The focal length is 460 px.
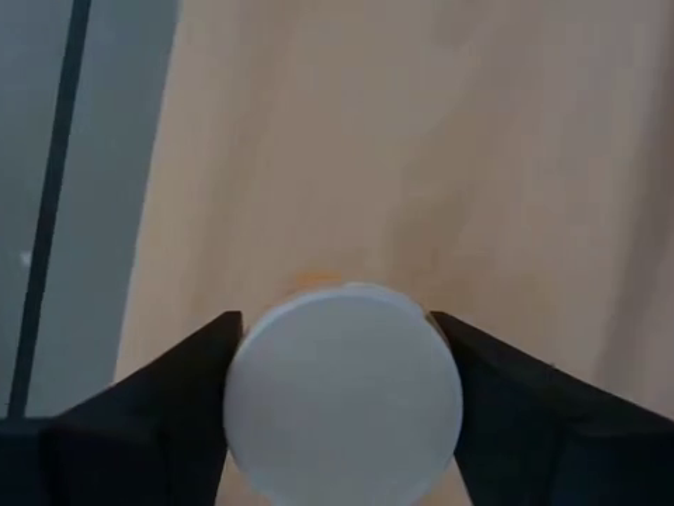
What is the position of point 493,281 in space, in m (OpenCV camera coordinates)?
(0.058, 0.011, 0.174)

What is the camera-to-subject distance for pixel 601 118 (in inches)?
6.57

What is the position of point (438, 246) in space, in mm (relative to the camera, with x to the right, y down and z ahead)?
(39, -2, 178)

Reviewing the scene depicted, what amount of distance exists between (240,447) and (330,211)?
0.12 metres

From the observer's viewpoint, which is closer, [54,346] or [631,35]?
[631,35]

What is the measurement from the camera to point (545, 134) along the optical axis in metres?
0.17

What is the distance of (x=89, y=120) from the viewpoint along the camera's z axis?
1296mm

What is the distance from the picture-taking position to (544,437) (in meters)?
0.07

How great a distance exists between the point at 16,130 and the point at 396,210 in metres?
1.60

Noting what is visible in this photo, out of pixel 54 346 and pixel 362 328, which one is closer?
pixel 362 328

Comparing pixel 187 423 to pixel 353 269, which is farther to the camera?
pixel 353 269

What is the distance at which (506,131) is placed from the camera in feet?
0.57

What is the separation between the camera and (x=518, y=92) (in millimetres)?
173

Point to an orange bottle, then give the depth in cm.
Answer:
[341,401], 8.2 cm

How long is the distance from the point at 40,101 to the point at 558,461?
65.39 inches

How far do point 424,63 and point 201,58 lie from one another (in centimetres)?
9.8

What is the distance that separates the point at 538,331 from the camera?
170 mm

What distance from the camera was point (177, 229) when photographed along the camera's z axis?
7.91 inches
